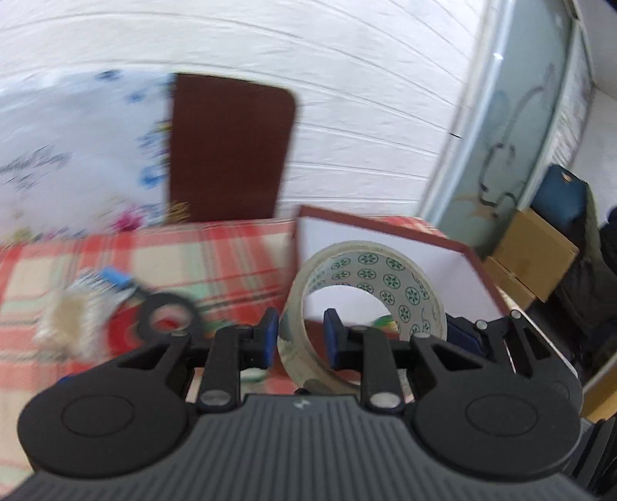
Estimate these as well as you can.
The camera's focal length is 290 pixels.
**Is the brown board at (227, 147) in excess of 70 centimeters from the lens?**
No.

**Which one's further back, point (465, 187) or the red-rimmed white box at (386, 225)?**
point (465, 187)

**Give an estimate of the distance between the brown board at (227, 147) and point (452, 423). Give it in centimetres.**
43.0

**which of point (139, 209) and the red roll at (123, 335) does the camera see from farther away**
point (139, 209)

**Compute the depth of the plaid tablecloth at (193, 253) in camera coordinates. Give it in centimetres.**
37.6

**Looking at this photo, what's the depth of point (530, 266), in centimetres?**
98.3

